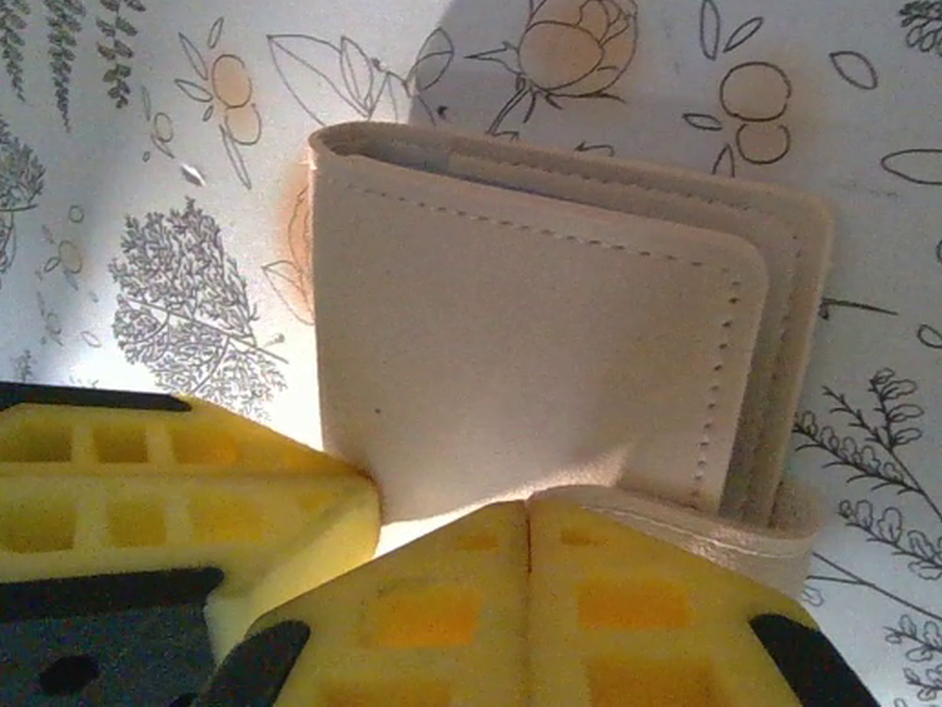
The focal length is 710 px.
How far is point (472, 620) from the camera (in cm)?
6.9
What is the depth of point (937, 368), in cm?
9.1
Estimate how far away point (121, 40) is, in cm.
14.9
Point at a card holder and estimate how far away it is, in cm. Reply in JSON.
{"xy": [543, 319], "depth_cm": 9.3}
